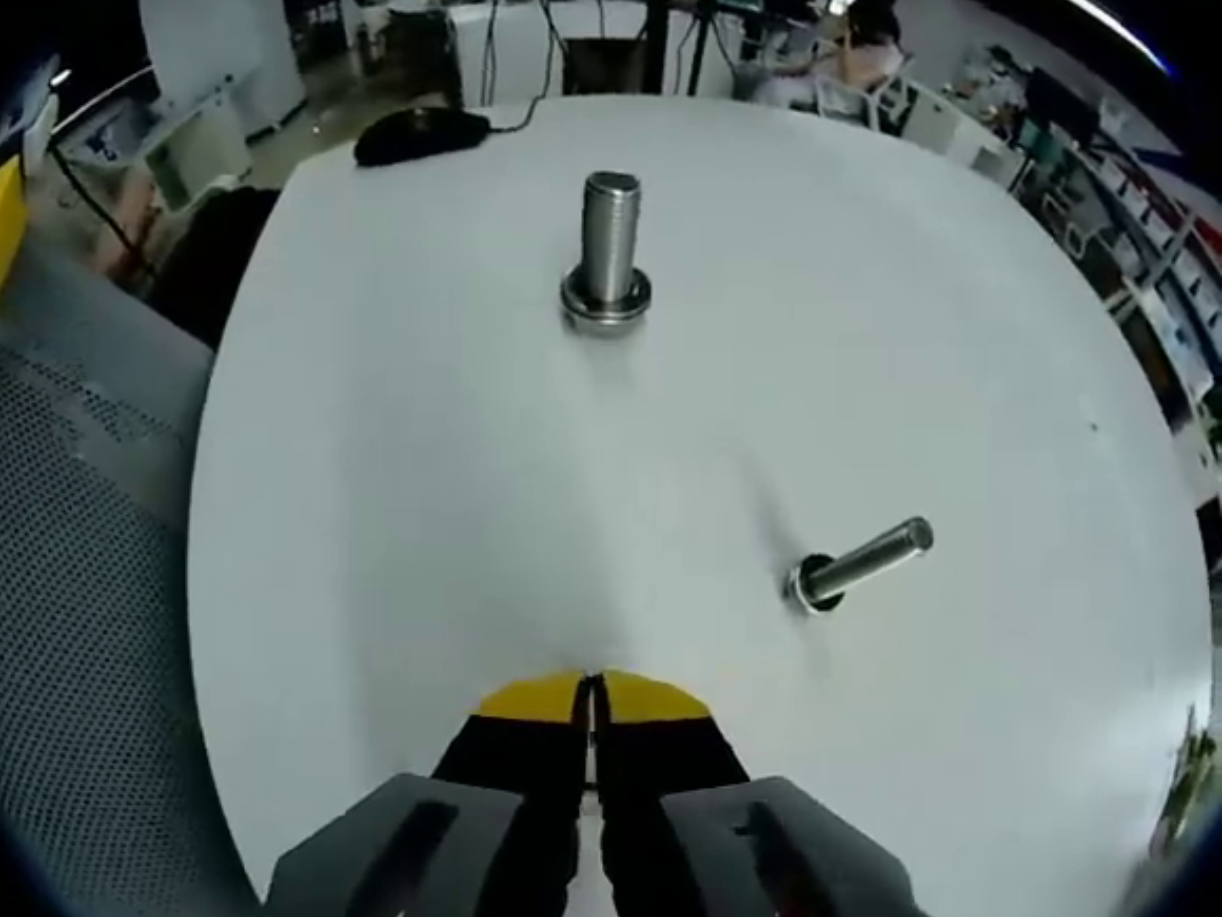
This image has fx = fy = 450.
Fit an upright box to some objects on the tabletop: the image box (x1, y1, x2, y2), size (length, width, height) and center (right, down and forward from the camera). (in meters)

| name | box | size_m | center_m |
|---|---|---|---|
| silver metal bolt | [788, 516, 933, 611] | [0.016, 0.013, 0.059] | [0.066, 0.030, 0.109] |

